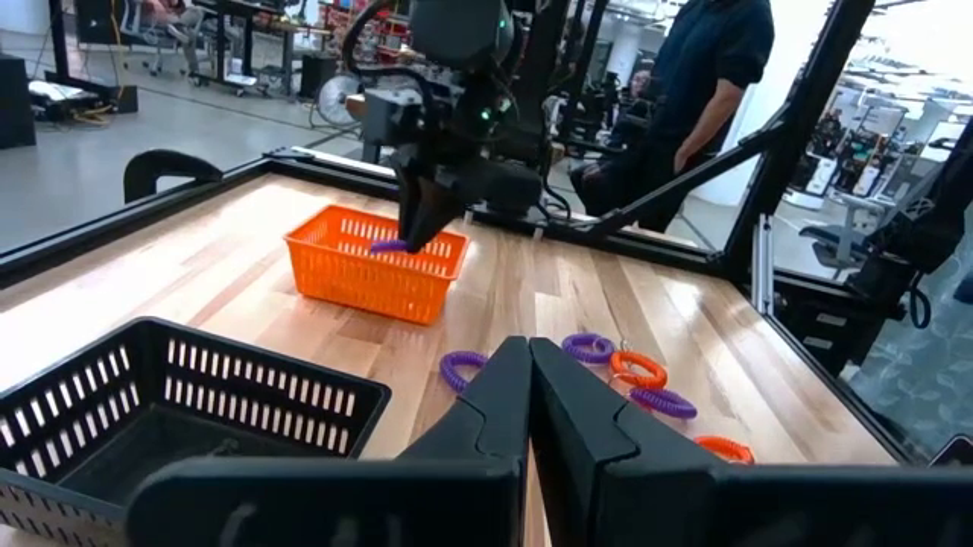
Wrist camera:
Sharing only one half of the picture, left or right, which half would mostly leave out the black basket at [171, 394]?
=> right
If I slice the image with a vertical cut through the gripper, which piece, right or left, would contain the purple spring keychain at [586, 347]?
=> right
